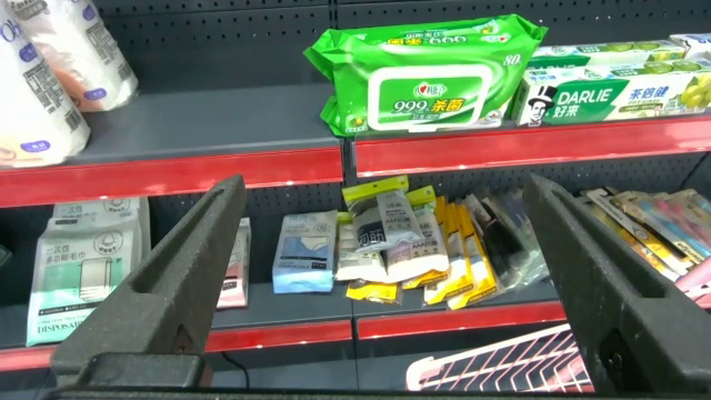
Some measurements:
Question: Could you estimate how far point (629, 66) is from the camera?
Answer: I'd estimate 382 mm.

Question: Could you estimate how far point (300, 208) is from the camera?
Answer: I'd estimate 834 mm.

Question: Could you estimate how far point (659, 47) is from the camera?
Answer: I'd estimate 415 mm.

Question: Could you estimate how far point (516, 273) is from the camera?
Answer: I'd estimate 680 mm.

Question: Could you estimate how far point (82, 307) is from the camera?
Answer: I'd estimate 682 mm.

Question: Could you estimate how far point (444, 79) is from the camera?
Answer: I'd estimate 322 mm.

